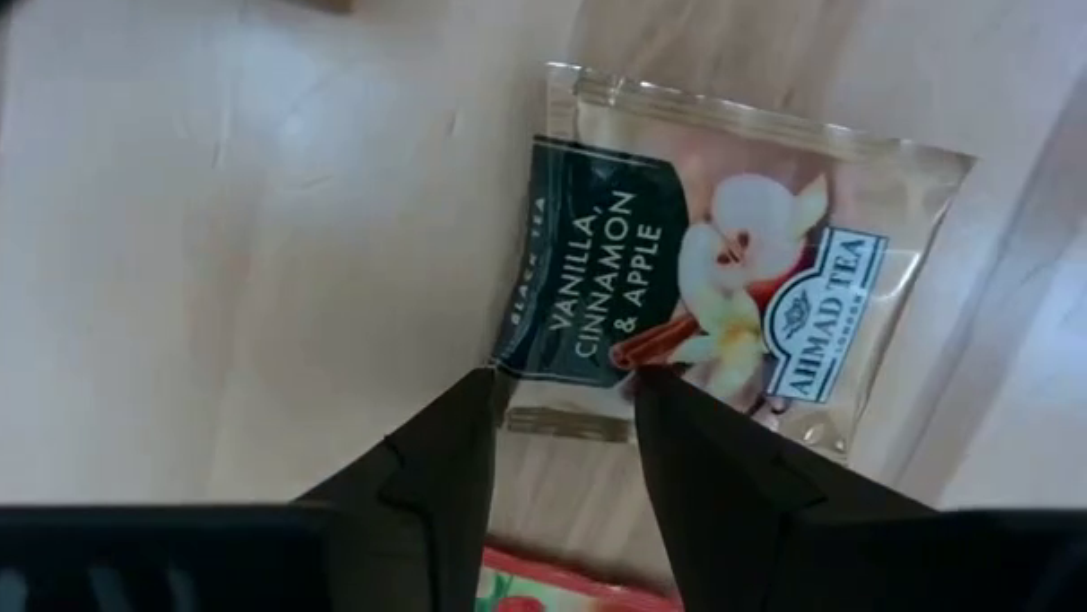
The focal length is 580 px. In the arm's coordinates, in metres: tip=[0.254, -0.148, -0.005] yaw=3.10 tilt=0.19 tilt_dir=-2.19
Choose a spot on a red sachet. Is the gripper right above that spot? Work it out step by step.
Red sachet: at (558, 584)
Where the gripper would land: (570, 395)
Gap right in the picture: about -0.001 m
Gap up in the picture: about -0.044 m
Picture right, in the arm's axes = (cos(yaw), sin(yaw)) = (cos(3.10), sin(3.10)) = (-0.999, 0.042)
Picture up, in the arm's axes = (-sin(yaw), cos(yaw)) = (-0.042, -0.999)
Move = gap right * picture right + gap up * picture up = -0.001 * (-0.999, 0.042) + (-0.044) * (-0.042, -0.999) = (0.003, 0.044) m
New position = tip + move = (0.254, -0.148) + (0.003, 0.044) = (0.257, -0.104) m
Distance to move = sqrt(0.003^2 + 0.044^2) = 0.044 m
Lined up (within 0.02 m)? 0.044 >= 0.02, so no
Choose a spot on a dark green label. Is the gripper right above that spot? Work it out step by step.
Dark green label: at (646, 253)
Where the gripper would land: (570, 395)
Gap right in the picture: about 0.012 m
Gap up in the picture: about 0.028 m
Picture right, in the arm's axes = (cos(yaw), sin(yaw)) = (cos(3.10), sin(3.10)) = (-0.999, 0.042)
Picture up, in the arm's axes = (-sin(yaw), cos(yaw)) = (-0.042, -0.999)
Move = gap right * picture right + gap up * picture up = 0.012 * (-0.999, 0.042) + 0.028 * (-0.042, -0.999) = (-0.013, -0.027) m
New position = tip + move = (0.254, -0.148) + (-0.013, -0.027) = (0.241, -0.175) m
Distance to move = sqrt((-0.013)^2 + (-0.027)^2) = 0.030 m
Lined up (within 0.02 m)? 0.030 >= 0.02, so no
